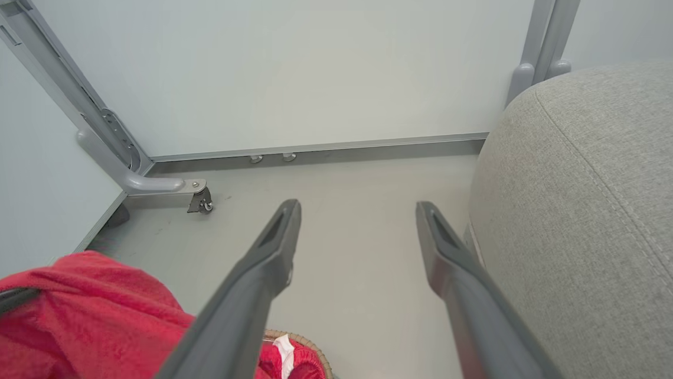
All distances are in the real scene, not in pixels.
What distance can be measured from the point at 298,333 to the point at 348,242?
0.636ft

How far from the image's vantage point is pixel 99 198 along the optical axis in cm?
65.5

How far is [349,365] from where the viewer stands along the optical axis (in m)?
0.45

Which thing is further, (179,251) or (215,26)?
(179,251)

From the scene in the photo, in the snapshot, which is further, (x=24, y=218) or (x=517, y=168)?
(x=24, y=218)

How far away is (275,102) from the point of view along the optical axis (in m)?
0.66

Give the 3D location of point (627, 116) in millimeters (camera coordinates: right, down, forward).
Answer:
(250, -63, 230)

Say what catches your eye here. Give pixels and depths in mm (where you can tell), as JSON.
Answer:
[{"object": "seat", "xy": [607, 209], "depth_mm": 201}, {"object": "red clothing", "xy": [82, 321]}]

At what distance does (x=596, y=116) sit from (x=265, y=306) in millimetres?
320

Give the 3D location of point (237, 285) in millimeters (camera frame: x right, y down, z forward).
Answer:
(-25, 24, 75)

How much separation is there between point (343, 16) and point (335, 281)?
0.49m

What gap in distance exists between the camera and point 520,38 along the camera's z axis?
1.672 ft

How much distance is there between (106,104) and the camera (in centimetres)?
70.4

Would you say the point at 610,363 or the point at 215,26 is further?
the point at 215,26

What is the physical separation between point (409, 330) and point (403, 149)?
18.32 inches

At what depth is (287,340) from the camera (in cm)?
32.4

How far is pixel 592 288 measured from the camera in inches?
7.62

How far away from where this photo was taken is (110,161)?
664 millimetres
